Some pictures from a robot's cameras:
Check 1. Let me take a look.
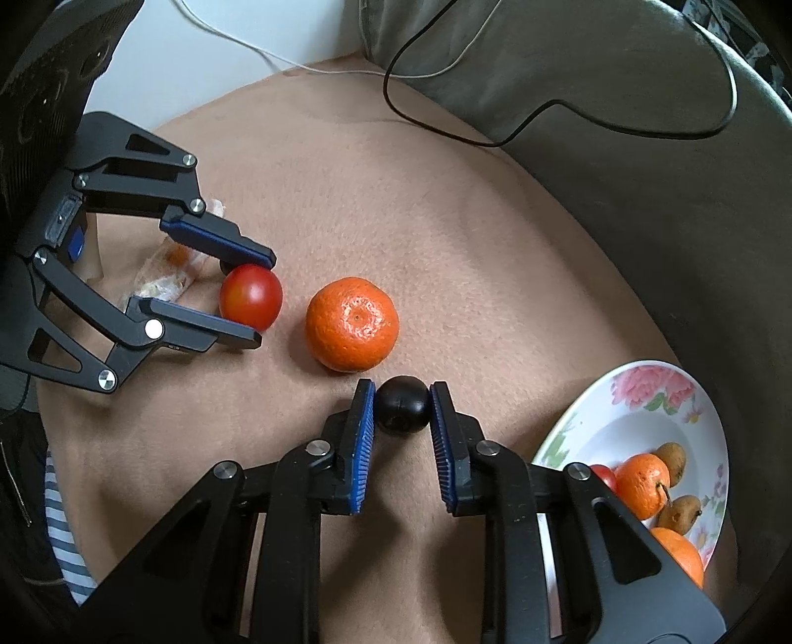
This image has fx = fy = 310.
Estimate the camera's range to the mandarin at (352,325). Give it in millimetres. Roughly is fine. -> 118
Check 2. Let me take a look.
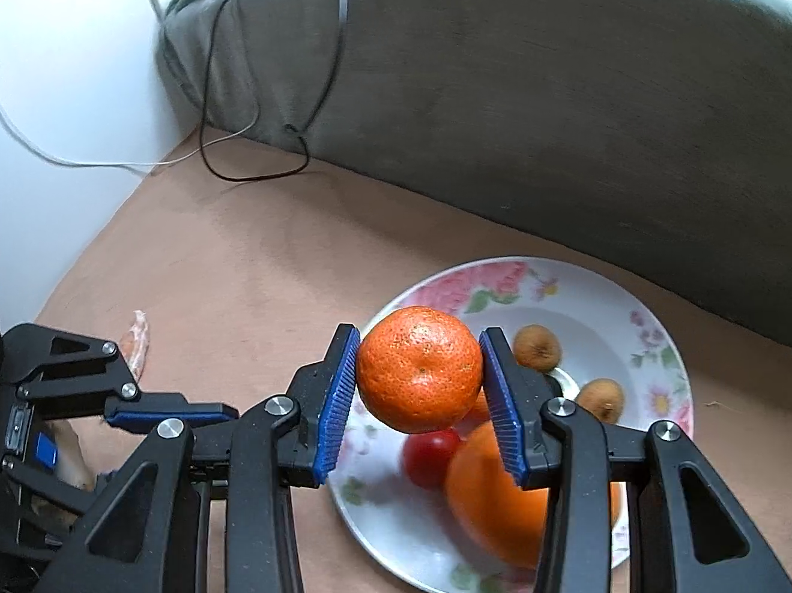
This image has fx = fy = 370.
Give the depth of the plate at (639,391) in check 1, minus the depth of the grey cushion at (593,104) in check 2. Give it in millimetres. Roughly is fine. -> -31
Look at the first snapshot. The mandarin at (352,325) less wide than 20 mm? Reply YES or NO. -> NO
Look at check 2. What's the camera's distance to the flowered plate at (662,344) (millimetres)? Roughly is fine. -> 149
